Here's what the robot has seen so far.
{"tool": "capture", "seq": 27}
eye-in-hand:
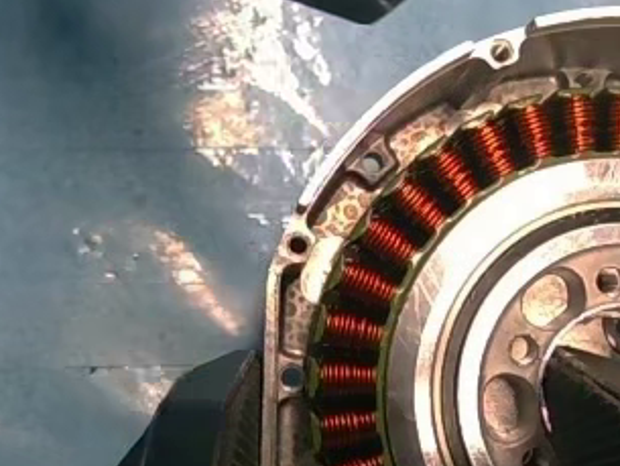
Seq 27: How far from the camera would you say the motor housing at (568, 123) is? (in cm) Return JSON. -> {"estimate_cm": 10.8}
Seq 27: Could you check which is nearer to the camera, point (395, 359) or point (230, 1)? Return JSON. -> {"estimate": "point (395, 359)"}
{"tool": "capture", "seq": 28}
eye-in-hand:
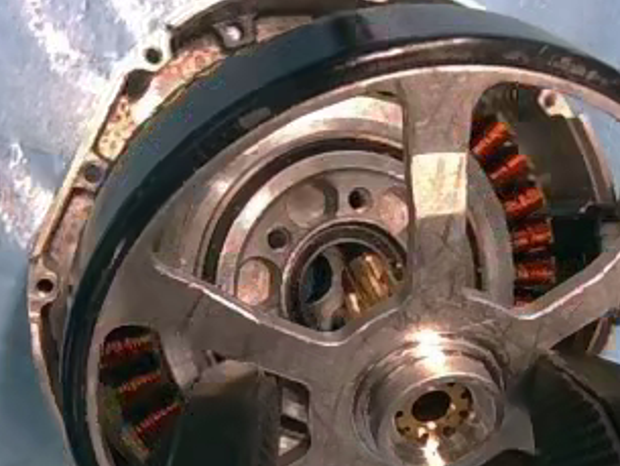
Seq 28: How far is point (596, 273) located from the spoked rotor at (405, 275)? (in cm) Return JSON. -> {"estimate_cm": 2.3}
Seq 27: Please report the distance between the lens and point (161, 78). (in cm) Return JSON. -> {"estimate_cm": 14.1}
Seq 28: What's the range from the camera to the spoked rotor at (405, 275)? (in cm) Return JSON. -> {"estimate_cm": 8.9}
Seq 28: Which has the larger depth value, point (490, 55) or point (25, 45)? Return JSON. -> {"estimate": "point (25, 45)"}
